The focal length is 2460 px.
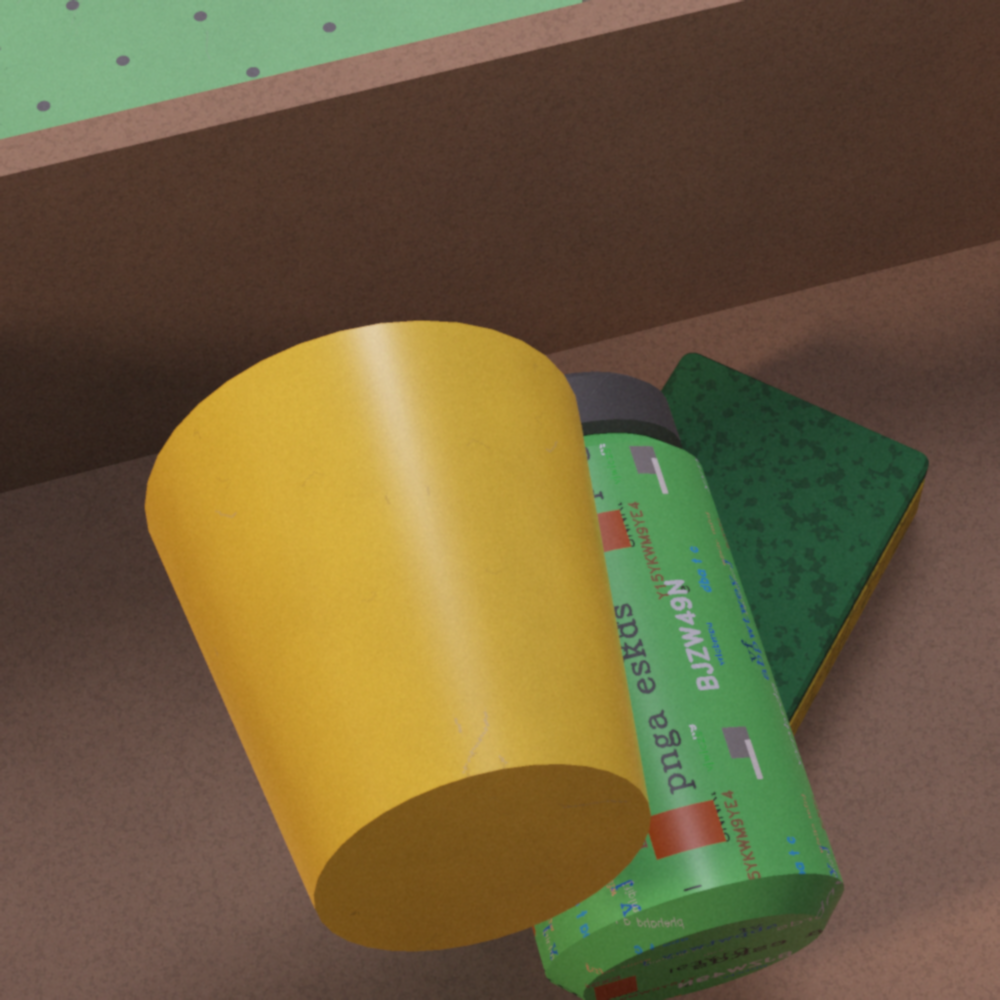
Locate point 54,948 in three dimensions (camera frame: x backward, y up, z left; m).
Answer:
(-0.548, -0.100, 0.099)

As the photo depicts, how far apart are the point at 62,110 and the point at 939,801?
0.303 metres

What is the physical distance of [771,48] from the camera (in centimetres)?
54.8

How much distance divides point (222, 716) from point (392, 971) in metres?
0.075

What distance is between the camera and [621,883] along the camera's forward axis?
47.5cm

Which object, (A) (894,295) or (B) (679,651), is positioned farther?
(A) (894,295)

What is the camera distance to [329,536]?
425 millimetres

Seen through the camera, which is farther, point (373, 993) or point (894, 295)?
point (894, 295)

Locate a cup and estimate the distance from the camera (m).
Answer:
[411, 627], 0.414 m

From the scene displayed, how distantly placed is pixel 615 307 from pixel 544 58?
10.2cm

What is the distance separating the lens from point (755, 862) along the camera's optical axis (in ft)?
1.556

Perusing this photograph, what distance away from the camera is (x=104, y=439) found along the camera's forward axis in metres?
0.602

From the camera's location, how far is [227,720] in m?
0.575

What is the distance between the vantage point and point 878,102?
576 mm

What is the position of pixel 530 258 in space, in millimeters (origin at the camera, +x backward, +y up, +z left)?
(-589, 58, -7)

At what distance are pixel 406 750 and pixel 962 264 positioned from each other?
28.8 cm

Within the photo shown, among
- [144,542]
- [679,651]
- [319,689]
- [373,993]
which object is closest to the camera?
[319,689]

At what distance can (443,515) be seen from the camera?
0.425 m
